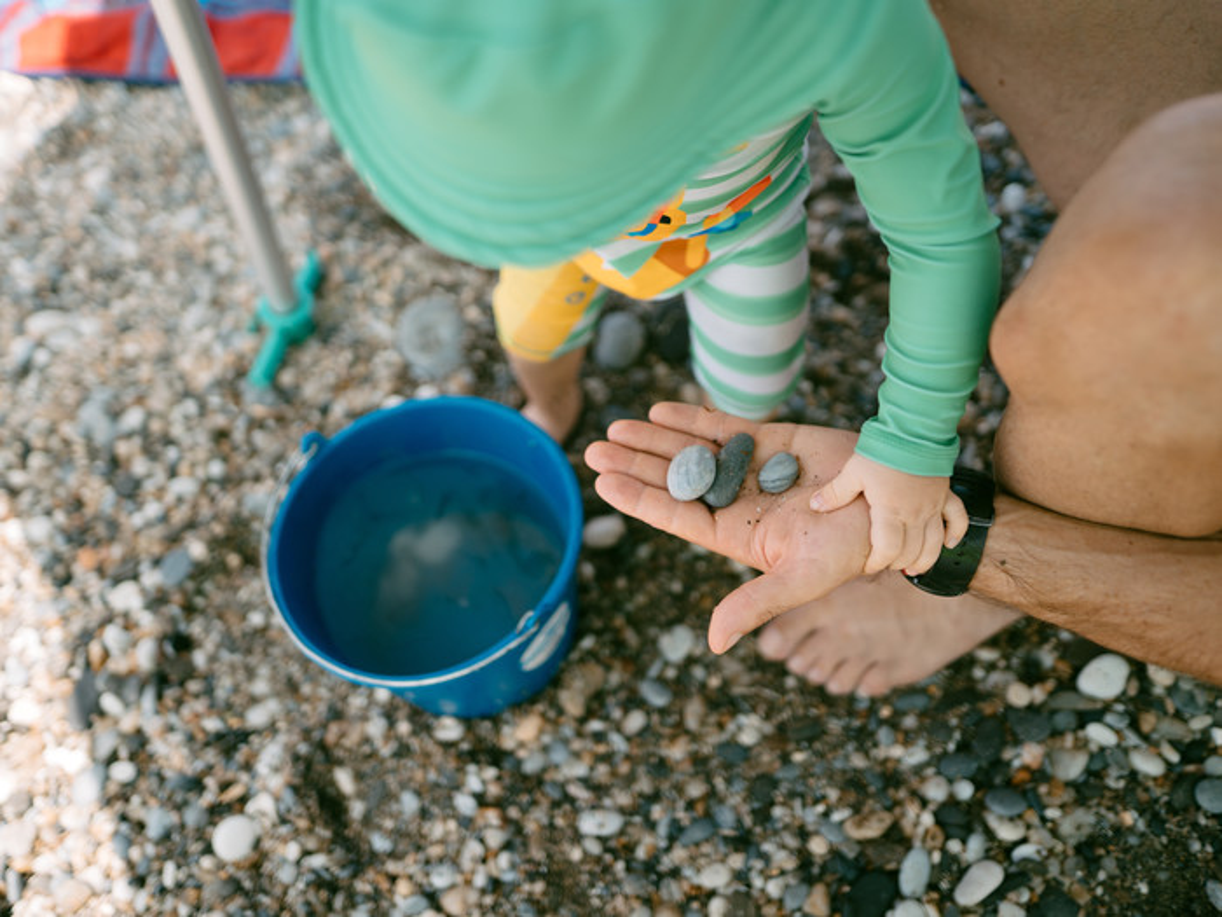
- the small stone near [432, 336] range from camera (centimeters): 94
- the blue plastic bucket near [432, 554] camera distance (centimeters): 83
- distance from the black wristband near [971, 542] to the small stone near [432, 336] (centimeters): 41
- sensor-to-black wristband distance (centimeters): 70
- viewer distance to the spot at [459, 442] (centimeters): 85
